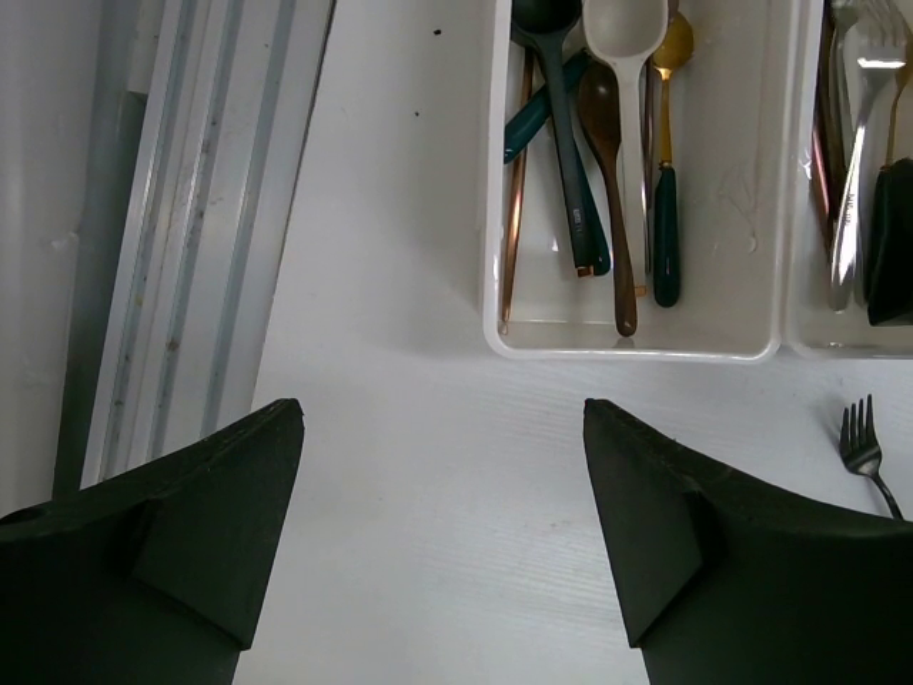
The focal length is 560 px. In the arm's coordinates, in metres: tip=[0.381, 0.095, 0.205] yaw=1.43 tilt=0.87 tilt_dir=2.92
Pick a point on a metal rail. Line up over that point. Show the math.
Metal rail: at (214, 214)
Spot straight below the gripper: (421, 371)
Gap right in the image ≈ -0.126 m
Gap up in the image ≈ 0.096 m
Image right, in the arm's axes = (cos(yaw), sin(yaw)) = (cos(1.43), sin(1.43)) = (0.140, 0.990)
Image up, in the arm's axes = (-sin(yaw), cos(yaw)) = (-0.990, 0.140)
Move = gap right * image right + gap up * image up = -0.126 * (0.140, 0.990) + 0.096 * (-0.990, 0.140) = (-0.113, -0.111) m
Goal = tip + move = (0.381, 0.095) + (-0.113, -0.111) = (0.268, -0.016) m
Length of the move = sqrt((-0.113)^2 + (-0.111)^2) = 0.158 m
Already lined up (within 0.02 m)? 0.158 >= 0.02, so no
